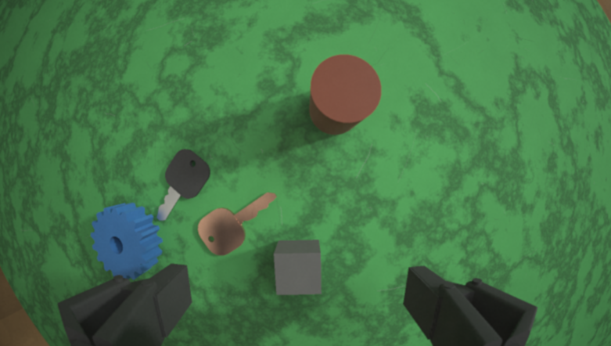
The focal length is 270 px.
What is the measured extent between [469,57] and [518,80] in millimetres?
47

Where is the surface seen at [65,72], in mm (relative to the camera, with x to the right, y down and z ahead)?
(-199, -85, 148)

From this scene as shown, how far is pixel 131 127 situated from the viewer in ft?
0.49

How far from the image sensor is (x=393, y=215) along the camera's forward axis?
15.1cm

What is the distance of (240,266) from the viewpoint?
0.502 ft

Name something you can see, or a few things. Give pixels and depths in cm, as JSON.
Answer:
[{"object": "cylinder", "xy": [343, 93], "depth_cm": 10.2}, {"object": "gear", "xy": [131, 237], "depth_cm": 13.2}, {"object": "block", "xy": [298, 267], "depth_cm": 12.9}, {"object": "key", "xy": [230, 225], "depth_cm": 14.9}]

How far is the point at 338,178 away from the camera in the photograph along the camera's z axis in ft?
0.49

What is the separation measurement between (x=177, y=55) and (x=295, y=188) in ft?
0.38

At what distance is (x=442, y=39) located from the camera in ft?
0.48

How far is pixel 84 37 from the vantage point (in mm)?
147

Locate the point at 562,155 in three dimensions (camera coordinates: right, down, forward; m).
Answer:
(0.211, -0.015, 0.149)

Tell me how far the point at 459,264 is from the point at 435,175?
0.212ft

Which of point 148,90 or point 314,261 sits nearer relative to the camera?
point 314,261

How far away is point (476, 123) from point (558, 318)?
0.752 feet

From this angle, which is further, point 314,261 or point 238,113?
point 238,113

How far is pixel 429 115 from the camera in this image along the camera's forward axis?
149mm

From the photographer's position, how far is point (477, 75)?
0.15m
